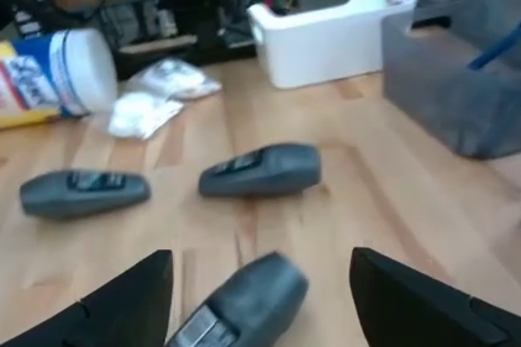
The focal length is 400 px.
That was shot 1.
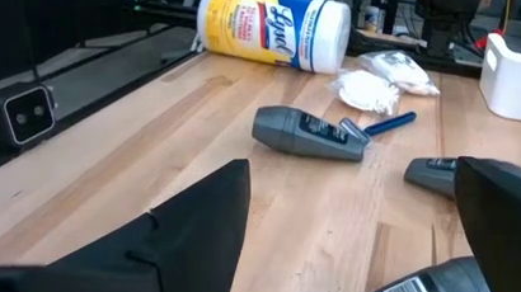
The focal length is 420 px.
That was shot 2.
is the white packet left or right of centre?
Right
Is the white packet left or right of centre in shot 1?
Left
